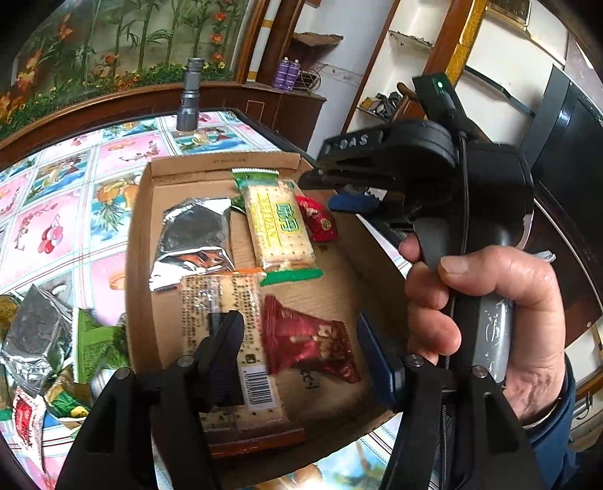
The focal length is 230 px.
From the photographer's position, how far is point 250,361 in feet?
0.404

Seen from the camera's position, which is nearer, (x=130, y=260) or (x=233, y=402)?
(x=233, y=402)

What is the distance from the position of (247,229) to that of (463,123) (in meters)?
0.203

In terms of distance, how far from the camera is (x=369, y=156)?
0.113 meters

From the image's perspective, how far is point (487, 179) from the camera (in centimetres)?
7.2

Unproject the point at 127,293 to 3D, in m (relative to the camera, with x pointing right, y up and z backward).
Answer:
(-0.107, -0.024, -0.112)

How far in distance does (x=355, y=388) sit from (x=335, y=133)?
1.631m

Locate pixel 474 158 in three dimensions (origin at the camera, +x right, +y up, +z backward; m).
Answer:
(0.080, 0.044, -0.078)

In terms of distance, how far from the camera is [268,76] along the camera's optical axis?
1165 millimetres

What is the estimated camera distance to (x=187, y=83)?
0.307 metres

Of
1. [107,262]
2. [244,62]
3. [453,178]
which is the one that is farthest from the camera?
[244,62]

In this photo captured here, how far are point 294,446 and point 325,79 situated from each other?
5.956ft

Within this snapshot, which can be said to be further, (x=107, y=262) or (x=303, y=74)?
(x=303, y=74)

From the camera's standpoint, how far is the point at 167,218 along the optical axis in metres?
0.177

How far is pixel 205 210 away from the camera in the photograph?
196 millimetres

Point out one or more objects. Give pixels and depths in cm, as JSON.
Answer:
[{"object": "cardboard box", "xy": [140, 241], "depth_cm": 16.0}, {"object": "dark red packet", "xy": [309, 339], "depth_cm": 13.5}]

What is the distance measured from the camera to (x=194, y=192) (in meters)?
0.247

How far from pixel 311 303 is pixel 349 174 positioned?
10.6cm
